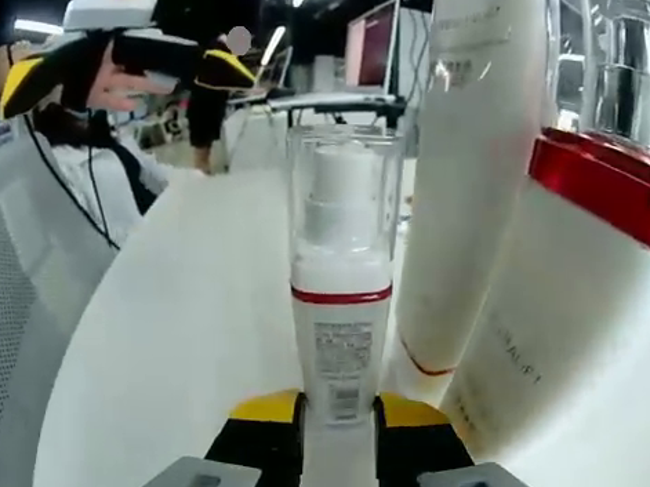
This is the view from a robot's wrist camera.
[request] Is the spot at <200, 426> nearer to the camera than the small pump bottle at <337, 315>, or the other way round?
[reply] the small pump bottle at <337, 315>
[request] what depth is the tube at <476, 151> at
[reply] 68 mm
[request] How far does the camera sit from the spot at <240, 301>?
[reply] 193 mm
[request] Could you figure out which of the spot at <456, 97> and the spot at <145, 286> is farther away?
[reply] the spot at <145, 286>
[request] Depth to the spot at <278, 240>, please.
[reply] 269 mm
